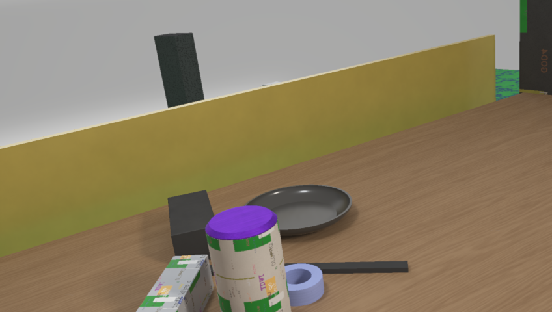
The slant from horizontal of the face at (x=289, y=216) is 0°.
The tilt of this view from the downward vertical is 73°.
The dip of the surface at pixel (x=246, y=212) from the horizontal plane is 0°.
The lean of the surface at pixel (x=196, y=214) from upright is 90°.
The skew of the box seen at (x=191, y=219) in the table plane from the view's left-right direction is 77°.
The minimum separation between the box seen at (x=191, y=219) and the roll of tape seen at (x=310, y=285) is 11 cm.
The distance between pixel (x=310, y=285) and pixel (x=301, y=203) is 26 cm.
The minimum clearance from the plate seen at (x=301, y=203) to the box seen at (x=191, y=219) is 4 cm.
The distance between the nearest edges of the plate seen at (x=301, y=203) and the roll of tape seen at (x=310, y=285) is 8 cm.
